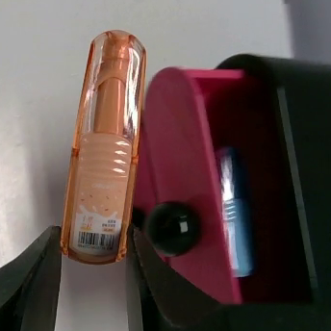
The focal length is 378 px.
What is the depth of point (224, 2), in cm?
47.7
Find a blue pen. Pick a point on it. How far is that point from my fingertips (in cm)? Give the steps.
Where the fingertips would meet: at (93, 236), depth ~ 14.9 cm
Blue pen: at (236, 218), depth ~ 23.9 cm
Ahead = object depth - fingertip depth = 23.9 - 14.9 = 9.0 cm
Right of the fingertips ~ 8.7 cm
Down from the fingertips ~ -0.1 cm
Total distance = sqrt(ahead**2 + right**2 + down**2) = sqrt(9.0**2 + 8.7**2 + (-0.1)**2) = 12.5 cm
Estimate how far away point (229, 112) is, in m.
0.247
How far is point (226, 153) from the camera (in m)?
0.247
